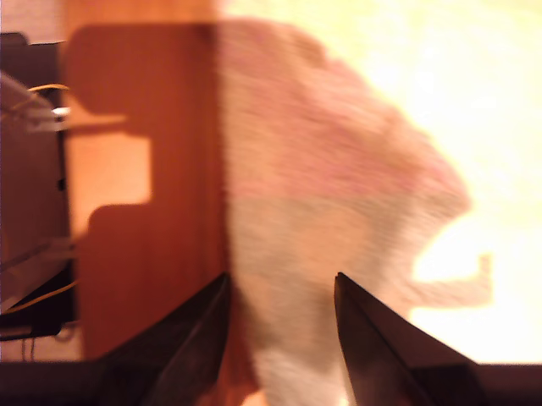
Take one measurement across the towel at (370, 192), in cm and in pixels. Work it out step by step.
Physical size: about 8.9 cm
Opposite edges: (227, 225), (456, 173)
Size in pixels = sqrt((456 - 227)^2 + (225 - 173)^2) = 235 px
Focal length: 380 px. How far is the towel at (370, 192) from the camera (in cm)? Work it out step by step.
Depth = focal length * physical size / size in pixels = 380 * 8.9 / 235 = 14.4 cm
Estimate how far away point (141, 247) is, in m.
0.140
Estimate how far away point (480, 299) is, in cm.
15.0
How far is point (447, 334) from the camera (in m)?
0.150
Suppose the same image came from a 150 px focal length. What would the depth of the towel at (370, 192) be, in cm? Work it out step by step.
Depth = focal length * physical size / size in pixels = 150 * 8.9 / 235 = 5.7 cm
